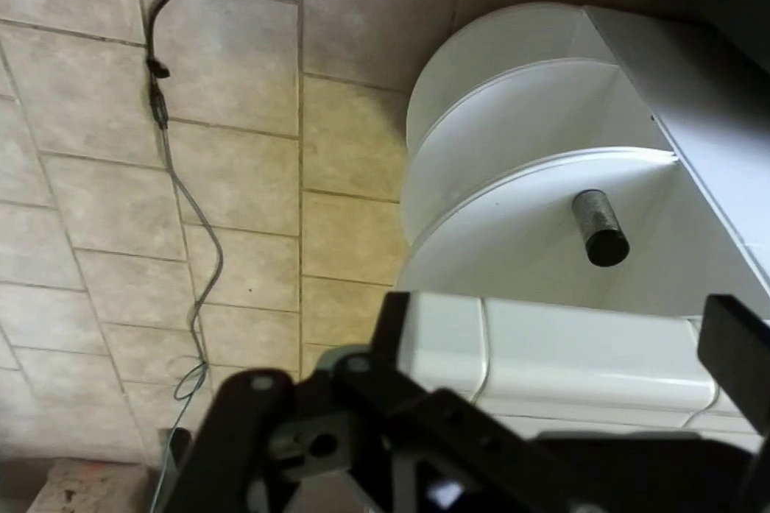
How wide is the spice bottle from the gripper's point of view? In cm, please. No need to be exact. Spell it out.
four centimetres
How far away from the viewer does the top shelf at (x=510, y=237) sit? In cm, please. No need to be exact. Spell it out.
sixty-eight centimetres
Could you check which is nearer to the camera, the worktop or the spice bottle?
the worktop
